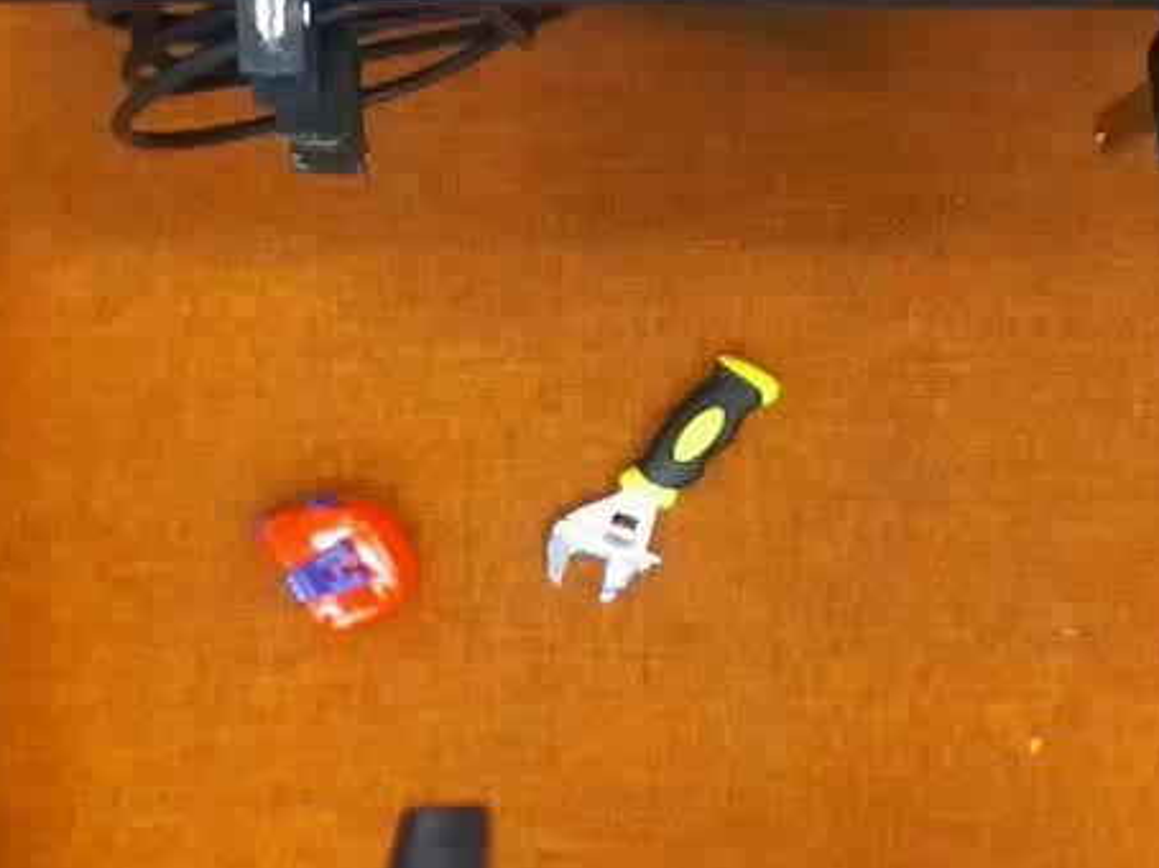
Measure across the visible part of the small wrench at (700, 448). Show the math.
Physical size: about 10.8 cm
Edges: (595, 554), (772, 377)
Apparent size = sqrt((772 - 595)^2 + (554 - 377)^2) = 250 px
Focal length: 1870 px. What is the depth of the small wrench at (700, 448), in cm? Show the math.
Depth = focal length * physical size / apparent size = 1870 * 10.8 / 250 = 80.8 cm
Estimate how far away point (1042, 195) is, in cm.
81.7
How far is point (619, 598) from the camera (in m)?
0.837
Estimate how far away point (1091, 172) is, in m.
0.817
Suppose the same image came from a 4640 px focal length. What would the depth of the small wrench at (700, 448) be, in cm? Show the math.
Depth = focal length * physical size / apparent size = 4640 * 10.8 / 250 = 200.4 cm
